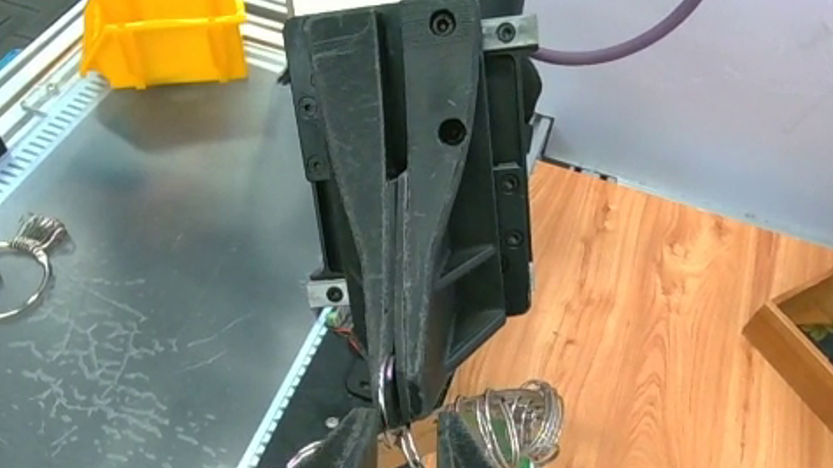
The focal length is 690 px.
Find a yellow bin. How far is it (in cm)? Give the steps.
Location: (137, 0)
Edges: (84, 27), (242, 20)
Span in pixels = √((242 - 84)² + (27 - 20)²) = 158 px
Real span ≈ 17.4 cm
Depth = focal length · real span / span in pixels = 690 · 17.4 / 158 = 76.0 cm
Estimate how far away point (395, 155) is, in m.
0.191
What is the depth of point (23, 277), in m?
0.607
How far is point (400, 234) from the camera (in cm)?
17.6
